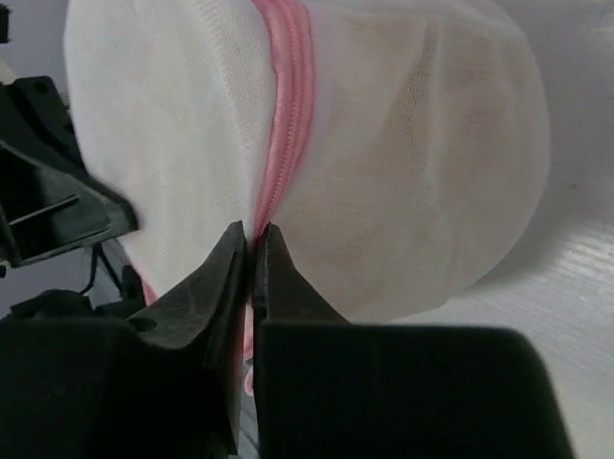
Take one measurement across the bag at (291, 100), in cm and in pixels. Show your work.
Real size ≈ 20.0 cm
Edge pixels: (68, 75), (548, 129)
Size in pixels = sqrt((548 - 68)^2 + (129 - 75)^2) = 483 px
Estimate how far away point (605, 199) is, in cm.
19.3
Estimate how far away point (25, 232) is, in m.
0.26
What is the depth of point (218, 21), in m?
0.12
